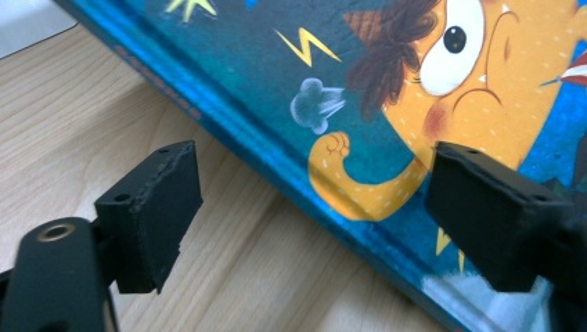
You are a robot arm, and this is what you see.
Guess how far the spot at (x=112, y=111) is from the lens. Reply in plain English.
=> It's roughly 0.15 meters from the lens.
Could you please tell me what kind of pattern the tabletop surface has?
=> Light wood grain
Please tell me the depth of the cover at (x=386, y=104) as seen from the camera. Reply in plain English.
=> It's 0.10 meters away.
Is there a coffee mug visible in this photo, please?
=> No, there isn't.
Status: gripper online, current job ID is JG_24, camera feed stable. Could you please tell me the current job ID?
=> JG_24
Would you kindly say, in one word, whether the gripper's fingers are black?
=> Yes
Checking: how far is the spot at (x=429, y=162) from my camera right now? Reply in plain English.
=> 0.10 meters or so.
